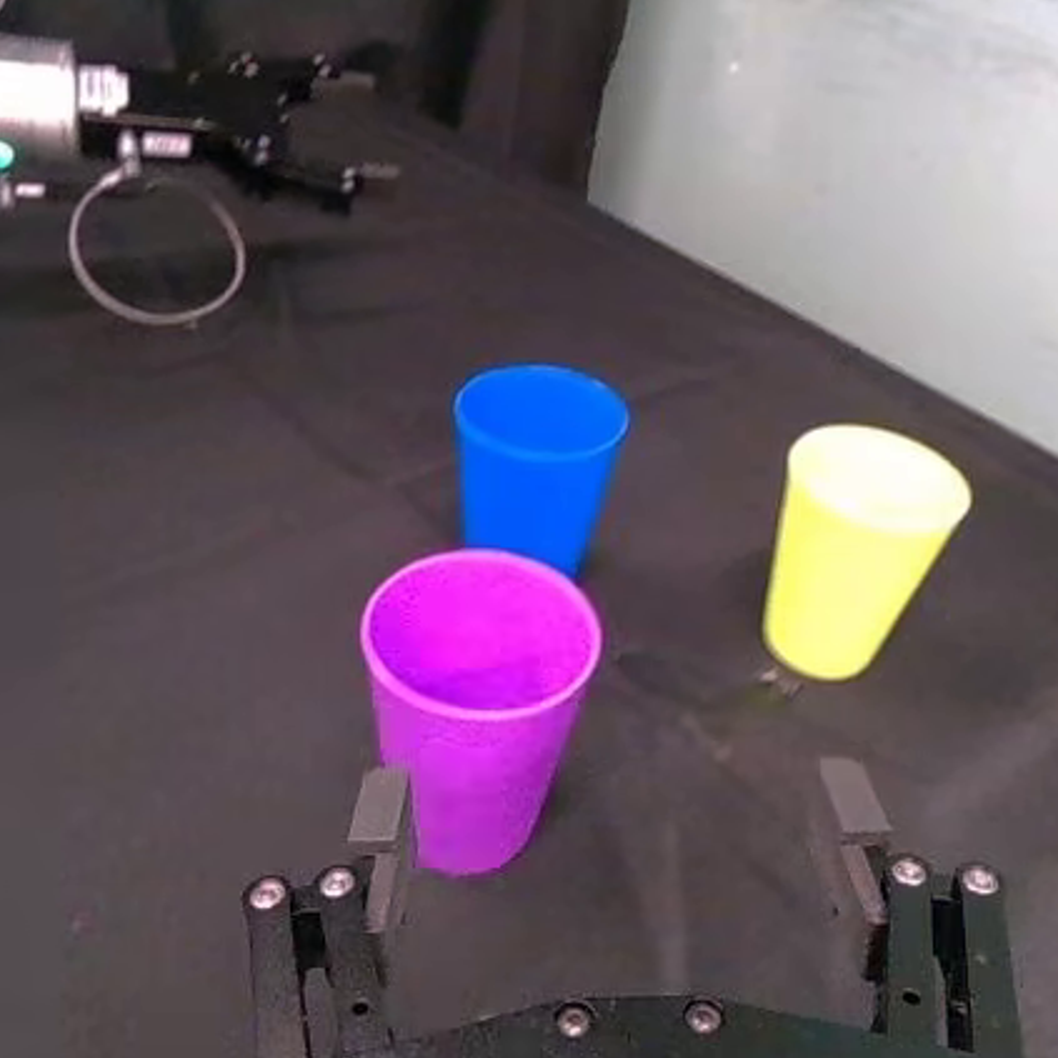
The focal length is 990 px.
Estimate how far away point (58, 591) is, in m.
0.372
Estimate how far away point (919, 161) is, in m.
0.842
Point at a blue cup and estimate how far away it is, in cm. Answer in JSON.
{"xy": [544, 428], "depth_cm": 40.0}
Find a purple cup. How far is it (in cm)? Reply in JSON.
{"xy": [481, 641], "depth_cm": 30.9}
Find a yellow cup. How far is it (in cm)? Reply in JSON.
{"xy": [899, 498], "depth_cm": 36.6}
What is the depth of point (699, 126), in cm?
102.9
